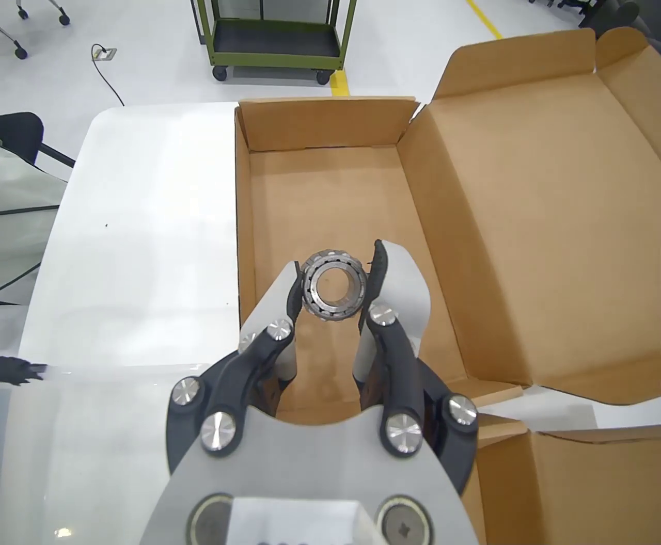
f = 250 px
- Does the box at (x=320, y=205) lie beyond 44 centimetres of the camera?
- no
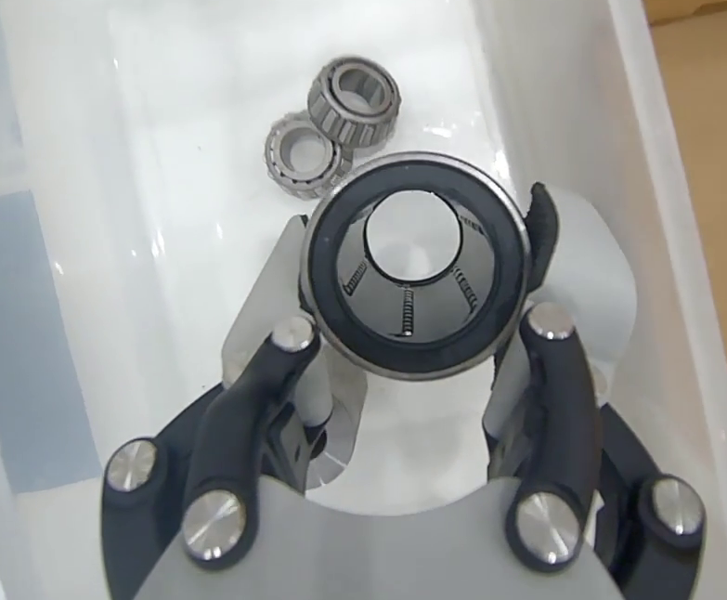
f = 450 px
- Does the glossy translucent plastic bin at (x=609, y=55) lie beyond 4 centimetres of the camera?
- yes
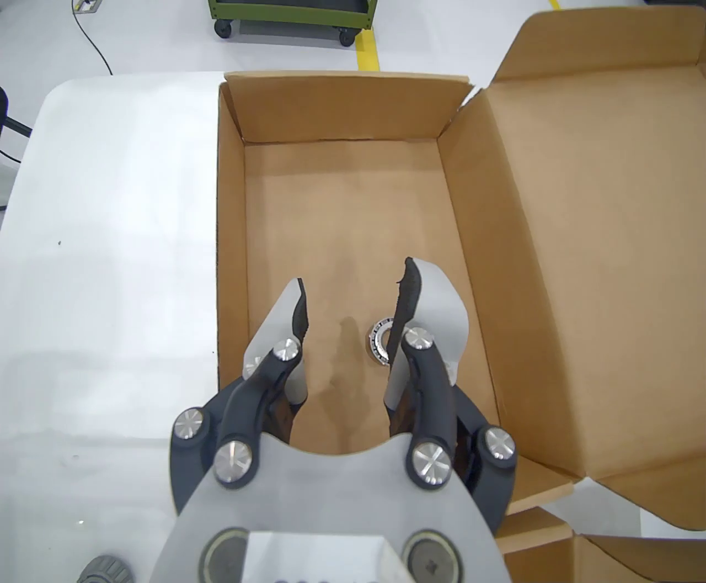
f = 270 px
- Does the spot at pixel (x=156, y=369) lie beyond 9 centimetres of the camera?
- yes
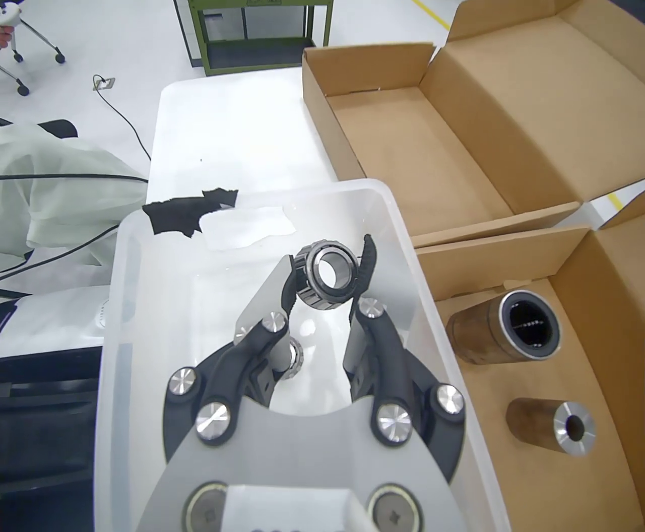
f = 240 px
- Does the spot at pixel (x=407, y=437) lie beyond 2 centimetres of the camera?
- yes
